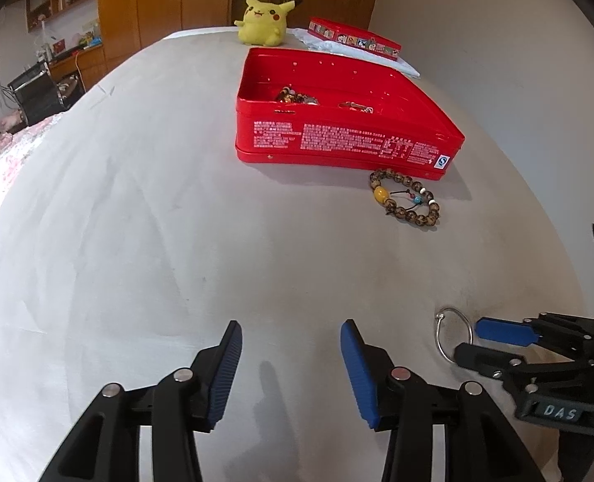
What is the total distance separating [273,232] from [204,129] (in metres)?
0.168

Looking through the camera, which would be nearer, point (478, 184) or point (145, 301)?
point (145, 301)

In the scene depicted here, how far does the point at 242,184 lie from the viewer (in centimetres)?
22.0

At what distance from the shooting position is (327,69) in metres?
0.350

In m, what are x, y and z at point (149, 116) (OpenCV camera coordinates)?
(-0.201, -0.177, 0.278)

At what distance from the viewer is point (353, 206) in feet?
0.736

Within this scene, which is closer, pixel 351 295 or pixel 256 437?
pixel 256 437

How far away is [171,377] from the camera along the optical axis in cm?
6.8

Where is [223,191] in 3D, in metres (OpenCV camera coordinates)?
(-0.063, -0.044, 0.212)

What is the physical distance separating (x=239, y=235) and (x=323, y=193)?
8.7 centimetres

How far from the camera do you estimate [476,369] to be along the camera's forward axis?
0.407ft

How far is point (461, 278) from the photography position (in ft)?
0.648

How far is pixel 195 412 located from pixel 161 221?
16.6 centimetres

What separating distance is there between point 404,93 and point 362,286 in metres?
0.340

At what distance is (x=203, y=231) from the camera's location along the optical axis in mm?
186

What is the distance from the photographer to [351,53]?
0.555m

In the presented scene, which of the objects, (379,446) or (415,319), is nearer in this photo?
(379,446)

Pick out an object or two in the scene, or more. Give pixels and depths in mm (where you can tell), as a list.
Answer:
- tin [349, 140]: 226 mm
- yellow plush toy [262, 22]
- bangle [453, 335]
